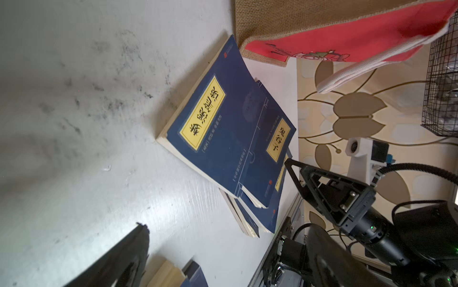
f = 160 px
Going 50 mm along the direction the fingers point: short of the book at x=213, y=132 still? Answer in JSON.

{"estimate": true}

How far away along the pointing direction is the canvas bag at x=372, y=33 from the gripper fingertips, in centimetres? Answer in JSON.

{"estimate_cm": 18.4}

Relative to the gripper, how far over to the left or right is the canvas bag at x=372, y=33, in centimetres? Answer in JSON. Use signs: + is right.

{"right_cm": 18.9}

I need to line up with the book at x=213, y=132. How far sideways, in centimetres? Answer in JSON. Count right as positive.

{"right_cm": -1.9}

